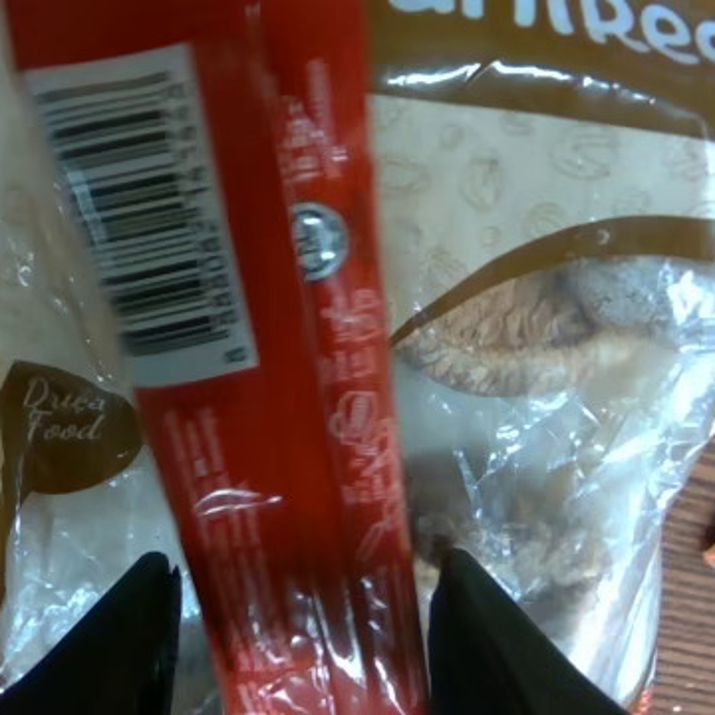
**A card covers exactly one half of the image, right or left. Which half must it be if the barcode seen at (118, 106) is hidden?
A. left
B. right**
A. left

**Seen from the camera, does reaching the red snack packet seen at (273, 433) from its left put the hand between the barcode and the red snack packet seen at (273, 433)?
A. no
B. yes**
B. yes

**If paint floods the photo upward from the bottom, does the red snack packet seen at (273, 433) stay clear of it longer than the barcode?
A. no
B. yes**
A. no

